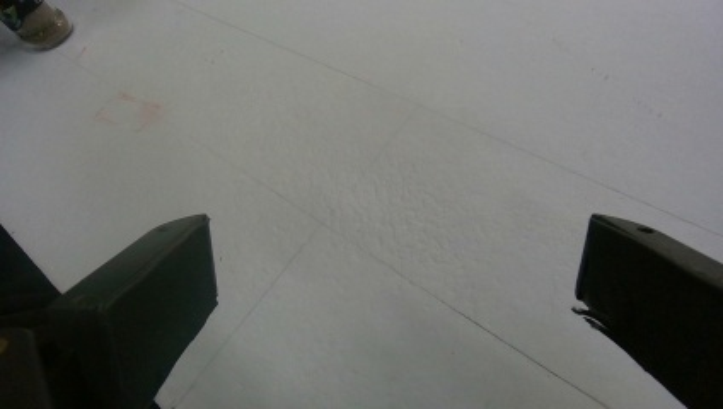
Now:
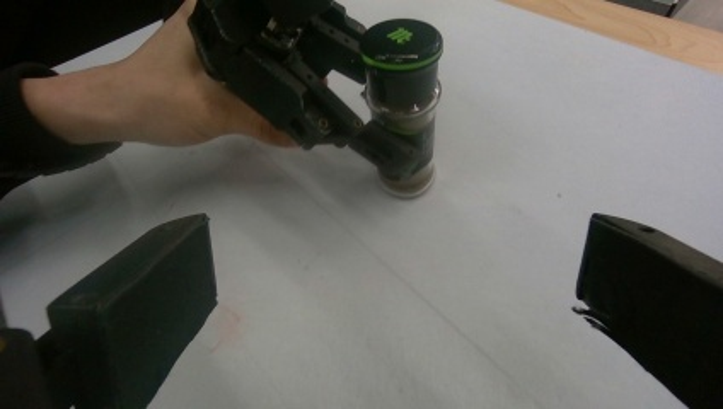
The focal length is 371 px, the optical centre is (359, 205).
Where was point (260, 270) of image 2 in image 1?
[171, 73]
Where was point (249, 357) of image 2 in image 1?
[171, 127]
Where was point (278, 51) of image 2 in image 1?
out of view
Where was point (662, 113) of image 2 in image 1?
out of view
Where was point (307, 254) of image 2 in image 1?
[211, 54]
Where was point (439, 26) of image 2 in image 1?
out of view
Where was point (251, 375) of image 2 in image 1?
[174, 138]
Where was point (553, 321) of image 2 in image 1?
[412, 50]
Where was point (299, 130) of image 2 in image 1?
out of view
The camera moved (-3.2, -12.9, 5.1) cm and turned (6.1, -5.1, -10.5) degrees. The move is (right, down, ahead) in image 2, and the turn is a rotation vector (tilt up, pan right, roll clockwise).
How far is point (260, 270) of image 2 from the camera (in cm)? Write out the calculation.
Same point in image 1: (171, 73)
Lens distortion: small
With the camera's turn undone = (171, 73) rotated by (-6.1, 5.1, 10.5) degrees = (238, 93)
Disparity in y = 93 - 270 = -177 px
Pixels from centre = 93 - 205 = -112 px
Depth = (focal length * move down - pixels from centre * move ahead) / disparity = (371 * (-12.9) - (-112) * 5.1) / (-177) = (-4785.9 - (-571.2)) / (-177) = -4214.7 / (-177) = 23.8 cm
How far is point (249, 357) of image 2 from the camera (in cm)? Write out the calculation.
Same point in image 1: (171, 127)
Lens distortion: small
With the camera's turn undone = (171, 127) rotated by (-6.1, 5.1, 10.5) degrees = (227, 141)
Disparity in y = 141 - 357 = -216 px
Pixels from centre = 141 - 205 = -64 px
Depth = (focal length * move down - pixels from centre * move ahead) / disparity = (371 * (-12.9) - (-64) * 5.1) / (-216) = (-4785.9 - (-326.4)) / (-216) = -4459.5 / (-216) = 20.6 cm
